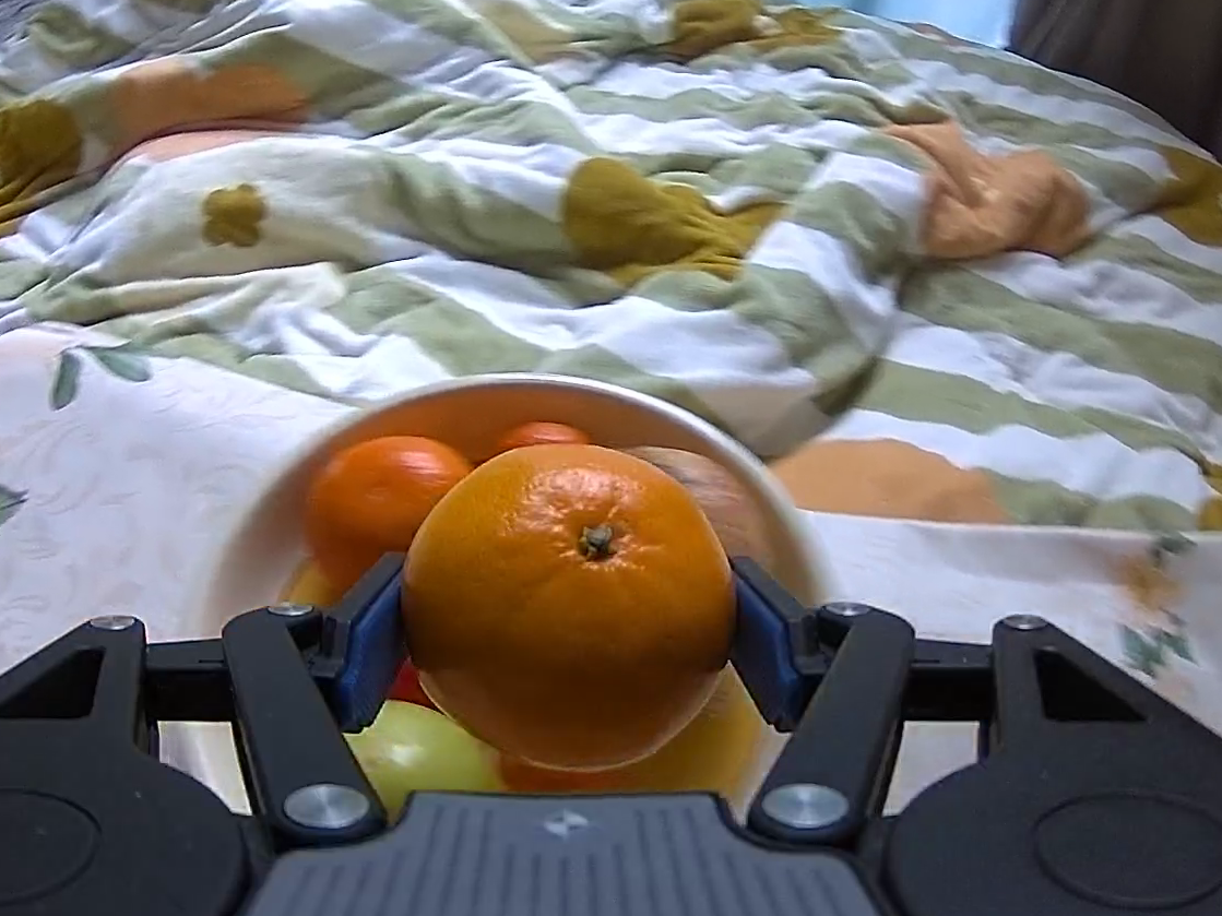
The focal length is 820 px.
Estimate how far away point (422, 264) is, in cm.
66.0
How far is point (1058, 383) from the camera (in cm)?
56.6
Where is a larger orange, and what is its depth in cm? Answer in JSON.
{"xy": [566, 610], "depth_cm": 10.7}
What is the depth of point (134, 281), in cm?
65.0
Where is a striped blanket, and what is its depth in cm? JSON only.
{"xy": [936, 270], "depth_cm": 65.5}
